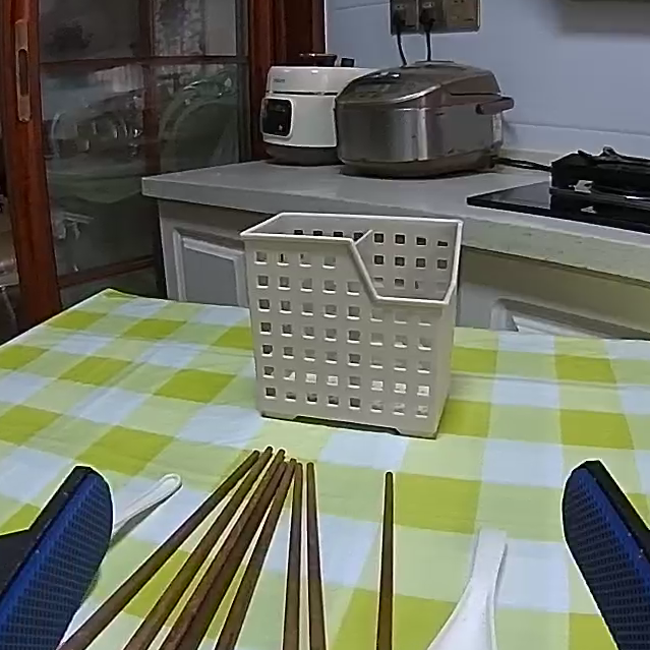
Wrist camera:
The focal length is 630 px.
Would a finger opening of 7 cm be wide enough for the white perforated utensil basket at pixel (x=353, y=303)?
(A) No (B) Yes
(A)
Look at the white perforated utensil basket at pixel (x=353, y=303). Is the rice cooker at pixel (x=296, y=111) closer to the camera than that, or farther?
(A) farther (B) closer
(A)
From the rice cooker, which vertical direction in the image leads to the white perforated utensil basket at pixel (x=353, y=303)? Choose up or down.
(A) down (B) up
(A)
